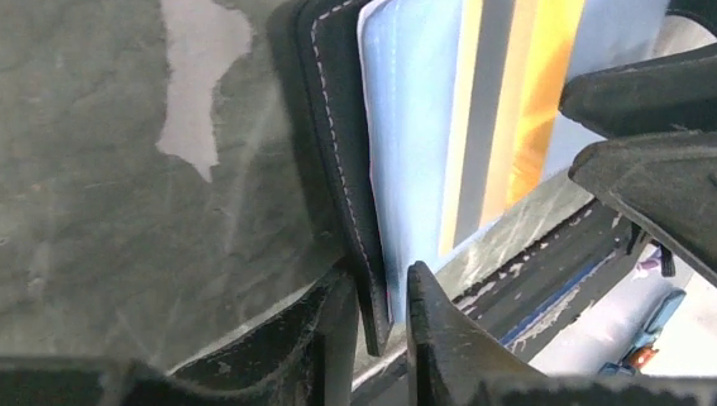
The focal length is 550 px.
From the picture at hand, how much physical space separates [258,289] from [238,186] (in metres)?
0.033

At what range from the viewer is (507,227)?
220 mm

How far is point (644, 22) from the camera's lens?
7.32 inches

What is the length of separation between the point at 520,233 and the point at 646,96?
84mm

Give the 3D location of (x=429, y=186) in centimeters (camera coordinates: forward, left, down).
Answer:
(14.3, -1.9, -0.4)

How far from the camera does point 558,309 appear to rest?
0.314 m

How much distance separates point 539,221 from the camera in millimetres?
240

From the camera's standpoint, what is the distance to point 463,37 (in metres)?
0.124

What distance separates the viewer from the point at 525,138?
170 millimetres

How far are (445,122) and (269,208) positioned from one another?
48 mm

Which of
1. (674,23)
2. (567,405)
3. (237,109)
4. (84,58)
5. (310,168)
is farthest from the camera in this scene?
(674,23)

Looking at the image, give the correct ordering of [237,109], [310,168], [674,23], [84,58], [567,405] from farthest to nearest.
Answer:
[674,23]
[310,168]
[237,109]
[84,58]
[567,405]

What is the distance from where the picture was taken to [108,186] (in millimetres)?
99

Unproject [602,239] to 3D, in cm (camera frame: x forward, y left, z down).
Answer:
(32.1, -14.9, 2.2)

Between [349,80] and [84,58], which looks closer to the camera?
[84,58]

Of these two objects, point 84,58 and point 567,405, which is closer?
point 567,405

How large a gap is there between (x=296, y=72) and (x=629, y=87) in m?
0.112

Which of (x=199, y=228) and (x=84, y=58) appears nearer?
(x=84, y=58)

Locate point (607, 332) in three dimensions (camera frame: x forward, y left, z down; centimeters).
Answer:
(50.6, -24.1, 12.4)

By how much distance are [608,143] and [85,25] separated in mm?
123

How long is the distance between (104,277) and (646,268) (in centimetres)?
44.9

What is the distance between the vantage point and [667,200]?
14.4 cm

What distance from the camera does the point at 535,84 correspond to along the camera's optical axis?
0.157 m
